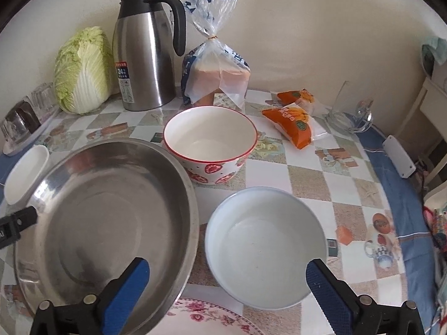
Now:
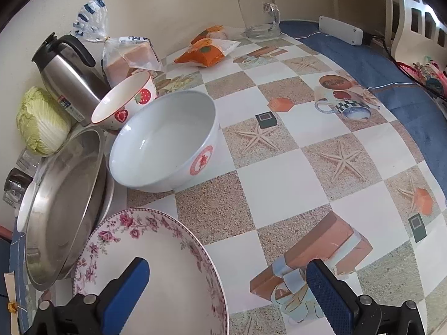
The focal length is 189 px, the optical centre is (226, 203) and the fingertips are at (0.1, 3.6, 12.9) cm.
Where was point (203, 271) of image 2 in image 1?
out of view
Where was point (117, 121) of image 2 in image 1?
[203, 169]
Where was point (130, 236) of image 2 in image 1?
[190, 317]
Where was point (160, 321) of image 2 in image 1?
out of view
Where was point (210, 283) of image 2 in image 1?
out of view
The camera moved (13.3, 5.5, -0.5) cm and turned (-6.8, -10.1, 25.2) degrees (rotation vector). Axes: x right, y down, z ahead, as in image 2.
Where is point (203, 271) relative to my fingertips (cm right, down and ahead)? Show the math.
In image 1: out of view, so can't triangulate
Estimated depth ≈ 13.4 cm
Right of the camera ≈ -1.6 cm
Down from the camera ≈ 5.1 cm
Offset = (right, down, depth) - fingertips = (-1.6, 5.1, 13.4) - (0.1, 3.6, 12.9) = (-1.7, 1.5, 0.5) cm
Would closing now pinch that exact spot? maybe
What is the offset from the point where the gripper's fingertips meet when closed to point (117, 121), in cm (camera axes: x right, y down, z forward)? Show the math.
In image 1: (203, 169)
Lens distortion: too large to triangulate
Estimated depth ≈ 20.0 cm
Right of the camera ≈ -14.2 cm
Down from the camera ≈ -10.7 cm
Offset = (right, down, depth) - fingertips = (-14.2, -10.7, 20.0) - (0.1, 3.6, 12.9) = (-14.3, -14.3, 7.1) cm
Would closing now pinch that exact spot? no
